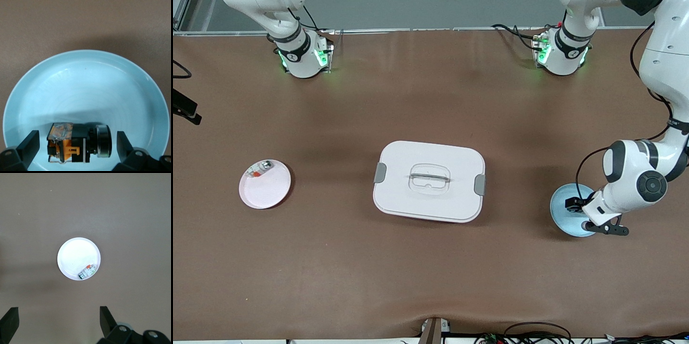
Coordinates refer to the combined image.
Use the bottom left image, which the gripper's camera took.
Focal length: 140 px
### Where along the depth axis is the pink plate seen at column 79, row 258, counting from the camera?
around 60.1 centimeters

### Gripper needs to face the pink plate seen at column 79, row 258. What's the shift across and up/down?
right 6.2 centimeters and up 1.1 centimeters

